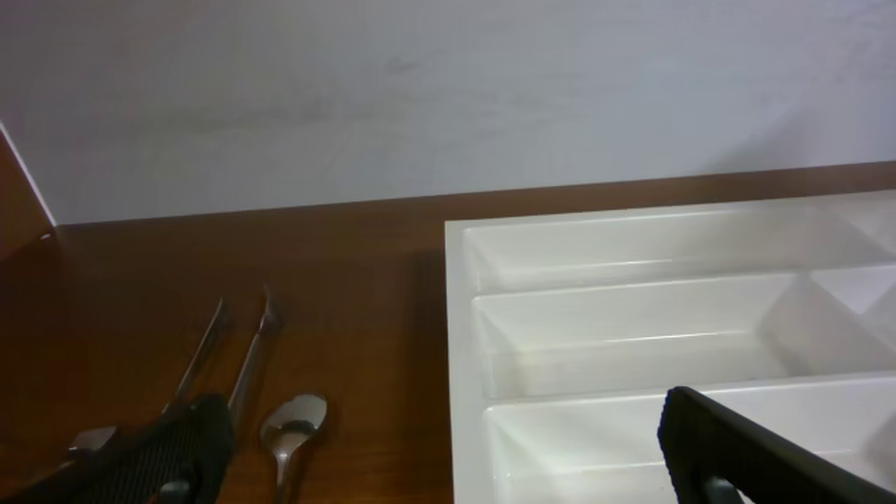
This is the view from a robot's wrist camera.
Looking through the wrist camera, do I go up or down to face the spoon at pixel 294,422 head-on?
Down.

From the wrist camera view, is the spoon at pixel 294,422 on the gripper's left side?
Yes.

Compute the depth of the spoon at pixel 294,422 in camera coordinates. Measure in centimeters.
30.5 centimetres.

